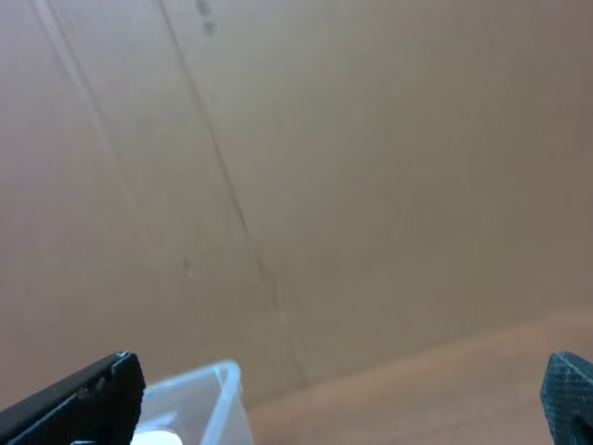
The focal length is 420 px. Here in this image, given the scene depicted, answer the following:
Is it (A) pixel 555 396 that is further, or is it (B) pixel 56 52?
(B) pixel 56 52

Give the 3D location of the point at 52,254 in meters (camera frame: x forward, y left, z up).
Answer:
(0.635, 0.345, -0.046)

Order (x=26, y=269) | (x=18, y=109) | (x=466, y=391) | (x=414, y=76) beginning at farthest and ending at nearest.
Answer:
1. (x=26, y=269)
2. (x=18, y=109)
3. (x=414, y=76)
4. (x=466, y=391)

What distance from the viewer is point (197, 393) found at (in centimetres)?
50.9

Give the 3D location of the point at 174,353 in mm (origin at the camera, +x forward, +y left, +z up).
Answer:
(653, 180, -197)

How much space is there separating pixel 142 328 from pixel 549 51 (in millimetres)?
691

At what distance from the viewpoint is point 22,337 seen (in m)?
0.666

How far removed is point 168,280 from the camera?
629mm

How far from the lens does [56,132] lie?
0.598 metres

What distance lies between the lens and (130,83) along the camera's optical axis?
57.6 centimetres

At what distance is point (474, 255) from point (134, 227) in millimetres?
485

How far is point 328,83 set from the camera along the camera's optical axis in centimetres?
55.6

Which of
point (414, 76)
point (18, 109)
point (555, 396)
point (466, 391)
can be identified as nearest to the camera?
point (555, 396)

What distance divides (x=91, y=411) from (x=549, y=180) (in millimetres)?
623

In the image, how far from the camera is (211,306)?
63.3 centimetres

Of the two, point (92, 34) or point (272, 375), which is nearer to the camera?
point (92, 34)

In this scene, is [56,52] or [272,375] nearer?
[56,52]

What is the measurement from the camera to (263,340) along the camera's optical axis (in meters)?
0.638

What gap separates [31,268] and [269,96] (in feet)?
1.387

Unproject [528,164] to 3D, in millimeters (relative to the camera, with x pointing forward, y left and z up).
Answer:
(555, -322, 80)

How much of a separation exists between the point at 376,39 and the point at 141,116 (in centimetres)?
32.8

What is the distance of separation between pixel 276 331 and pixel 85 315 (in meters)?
0.282

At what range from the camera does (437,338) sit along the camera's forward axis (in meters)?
0.616
